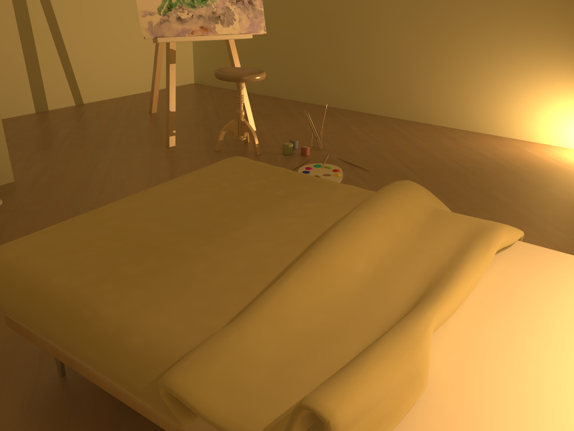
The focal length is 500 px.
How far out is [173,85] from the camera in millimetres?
3529

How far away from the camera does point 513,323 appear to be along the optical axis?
1178 millimetres

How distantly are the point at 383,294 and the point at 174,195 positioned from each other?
84 cm

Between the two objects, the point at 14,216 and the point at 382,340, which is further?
the point at 14,216

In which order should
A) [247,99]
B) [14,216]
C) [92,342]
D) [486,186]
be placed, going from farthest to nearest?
[247,99], [486,186], [14,216], [92,342]

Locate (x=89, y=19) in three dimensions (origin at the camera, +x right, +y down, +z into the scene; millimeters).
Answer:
(-1805, -1789, 4540)

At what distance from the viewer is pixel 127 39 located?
16.2 ft

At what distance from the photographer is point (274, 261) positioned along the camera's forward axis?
1322 mm

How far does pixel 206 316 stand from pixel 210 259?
0.25m

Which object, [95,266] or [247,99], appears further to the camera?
[247,99]

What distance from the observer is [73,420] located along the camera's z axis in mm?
1351

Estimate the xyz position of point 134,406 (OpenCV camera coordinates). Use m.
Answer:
(-0.36, 0.44, 1.16)

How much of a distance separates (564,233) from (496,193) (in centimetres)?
53

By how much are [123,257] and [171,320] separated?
1.06ft

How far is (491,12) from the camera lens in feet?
12.8

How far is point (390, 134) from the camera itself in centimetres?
411

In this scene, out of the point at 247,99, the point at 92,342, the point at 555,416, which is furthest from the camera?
the point at 247,99

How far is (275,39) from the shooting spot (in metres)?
5.06

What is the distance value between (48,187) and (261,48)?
3.04 metres

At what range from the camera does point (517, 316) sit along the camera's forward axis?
121 centimetres

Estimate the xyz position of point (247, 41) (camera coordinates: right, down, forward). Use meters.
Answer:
(-0.42, -1.84, 5.26)

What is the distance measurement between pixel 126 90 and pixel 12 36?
123cm

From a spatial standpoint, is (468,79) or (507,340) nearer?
(507,340)
